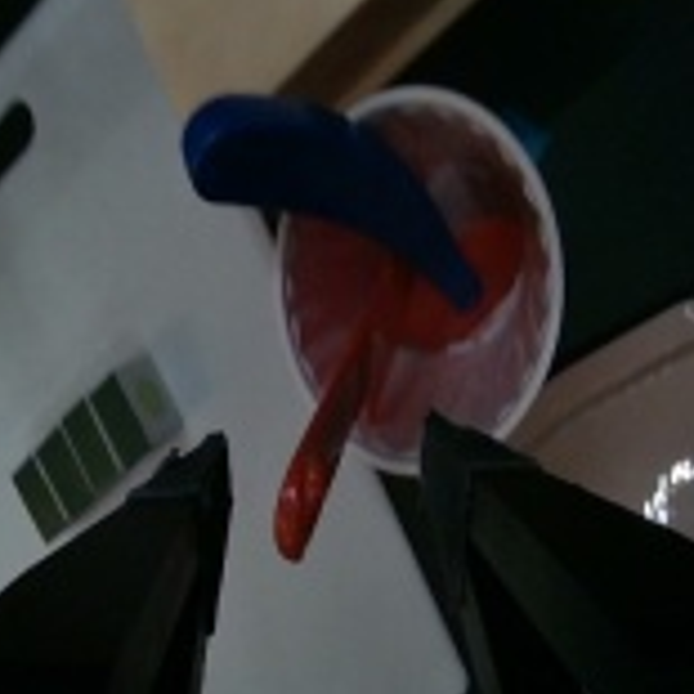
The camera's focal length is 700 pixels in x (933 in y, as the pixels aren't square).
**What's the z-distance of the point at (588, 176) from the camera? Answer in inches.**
13.2 inches.

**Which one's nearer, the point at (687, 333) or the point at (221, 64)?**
The point at (221, 64).

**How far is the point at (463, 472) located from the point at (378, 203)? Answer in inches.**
5.7 inches.

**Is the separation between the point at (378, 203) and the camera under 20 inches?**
Yes.

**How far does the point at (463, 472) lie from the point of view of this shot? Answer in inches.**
4.9 inches.

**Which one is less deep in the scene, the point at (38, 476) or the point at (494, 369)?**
The point at (494, 369).

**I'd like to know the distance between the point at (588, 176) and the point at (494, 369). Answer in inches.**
3.6 inches.

